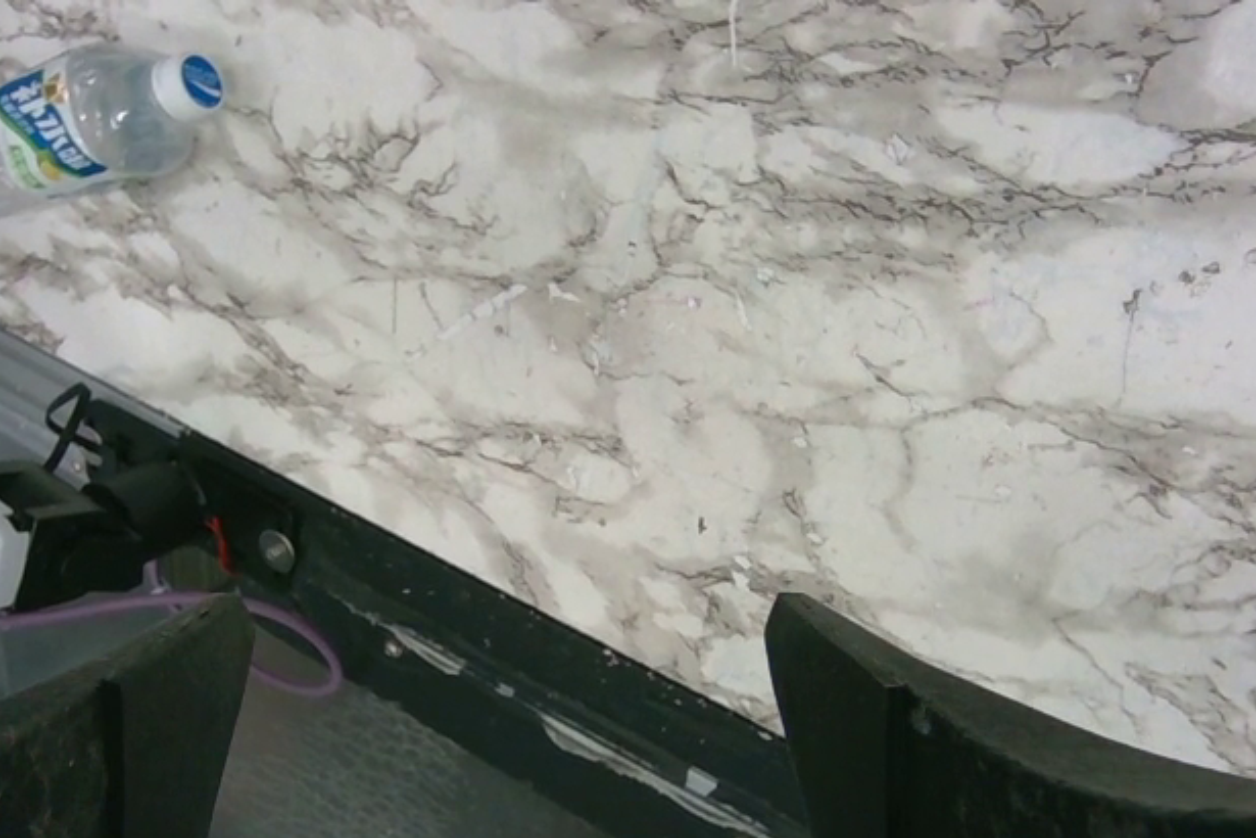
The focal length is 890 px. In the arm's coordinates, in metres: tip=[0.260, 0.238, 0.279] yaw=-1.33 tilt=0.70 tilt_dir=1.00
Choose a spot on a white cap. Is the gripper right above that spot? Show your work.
White cap: pixel (184, 76)
Going straight down, the gripper lands at: (847, 327)
Error right in the picture ≈ -0.318 m
Error up in the picture ≈ 0.100 m
Picture right, in the arm's axes = (cos(yaw), sin(yaw)) = (cos(-1.33), sin(-1.33)) = (0.238, -0.971)
Picture up, in the arm's axes = (-sin(yaw), cos(yaw)) = (0.971, 0.238)
Move = error right * picture right + error up * picture up = -0.318 * (0.238, -0.971) + 0.100 * (0.971, 0.238) = (0.021, 0.333) m
New position = tip + move = (0.260, 0.238) + (0.021, 0.333) = (0.281, 0.571) m
Length of the move = sqrt(0.021^2 + 0.333^2) = 0.334 m
Lined up (within 0.02 m)? 0.334 >= 0.02, so no
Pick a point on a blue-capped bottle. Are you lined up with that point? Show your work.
Blue-capped bottle: pixel (82, 127)
Going straight down, the gripper lands at: (847, 327)
Error right in the picture ≈ -0.371 m
Error up in the picture ≈ 0.077 m
Picture right, in the arm's axes = (cos(yaw), sin(yaw)) = (cos(-1.33), sin(-1.33)) = (0.238, -0.971)
Picture up, in the arm's axes = (-sin(yaw), cos(yaw)) = (0.971, 0.238)
Move = error right * picture right + error up * picture up = -0.371 * (0.238, -0.971) + 0.077 * (0.971, 0.238) = (-0.014, 0.379) m
New position = tip + move = (0.260, 0.238) + (-0.014, 0.379) = (0.246, 0.617) m
Length of the move = sqrt((-0.014)^2 + 0.379^2) = 0.379 m
Lined up (within 0.02 m)? 0.379 >= 0.02, so no
